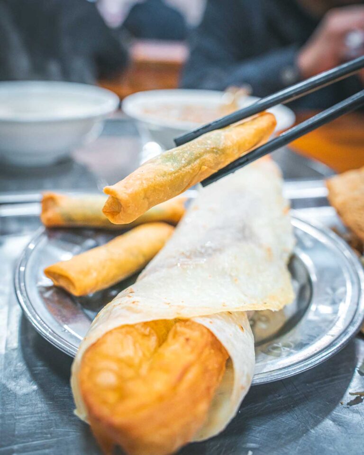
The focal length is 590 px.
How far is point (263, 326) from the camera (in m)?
0.31
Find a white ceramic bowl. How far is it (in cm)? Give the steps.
Pixel: (186, 99)
Edges: (124, 112), (292, 112)
Size in pixels = 292 - 124 = 168 px
True size ≈ 14.8 cm
Distance from the camera = focal length × true size / size in pixels = 590 × 14.8 / 168 = 52.0 cm
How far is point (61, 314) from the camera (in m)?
0.29
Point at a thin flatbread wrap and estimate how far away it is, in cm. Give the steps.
Pixel: (213, 279)
Edges: (86, 420), (276, 168)
Size in pixels = √((276 - 86)² + (420 - 168)²) = 316 px
True size ≈ 16.1 cm
Distance from the camera = focal length × true size / size in pixels = 590 × 16.1 / 316 = 30.1 cm
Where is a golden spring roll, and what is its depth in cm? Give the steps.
Pixel: (184, 168)
Edges: (103, 210), (275, 118)
Size in pixels = √((275 - 103)² + (210 - 118)²) = 195 px
True size ≈ 9.0 cm
Distance from the camera = focal length × true size / size in pixels = 590 × 9.0 / 195 = 27.2 cm
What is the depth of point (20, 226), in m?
0.40
